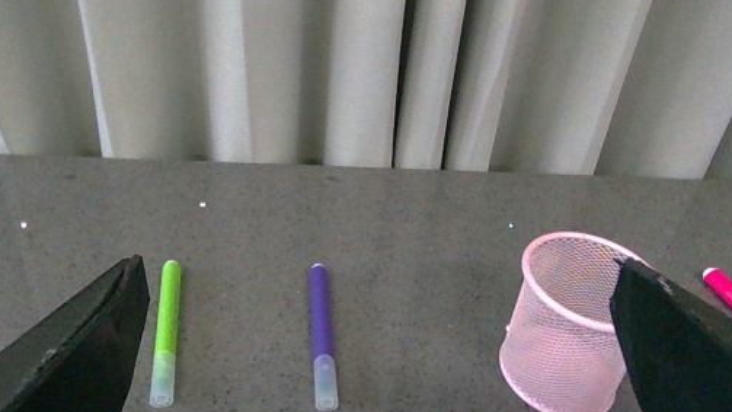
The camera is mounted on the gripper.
Which way should I jog the tool to line it up with the lime-green marker at (166, 329), left or right? -> Hmm, left.
What's the left-right, up-down, front-back correction to get the jaws on the purple pen at (322, 319)? (Unit: inches) -> 0.3 in left, 10.3 in down and 9.9 in forward to reach the purple pen at (322, 319).
Could you estimate how far the lime-green marker at (166, 329) is from the camera? (Unit: inches) -> Looks like 16.9 in.
In the wrist-mounted camera's picture, how far above or below the tool's aim does the lime-green marker at (166, 329) appear? (Unit: inches) -> Shift 10.0 in down to line up.
